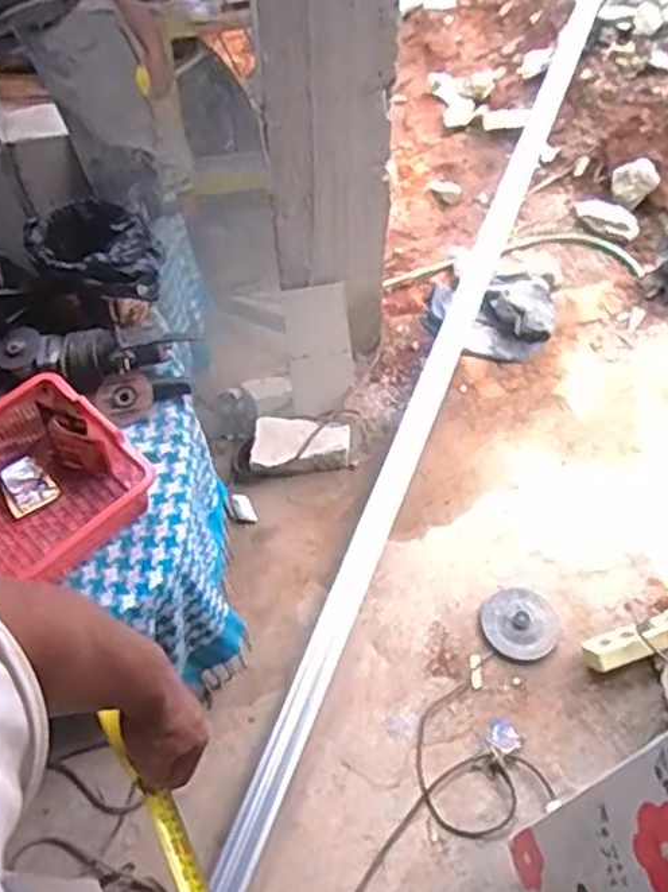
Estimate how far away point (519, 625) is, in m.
1.399
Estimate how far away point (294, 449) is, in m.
1.592
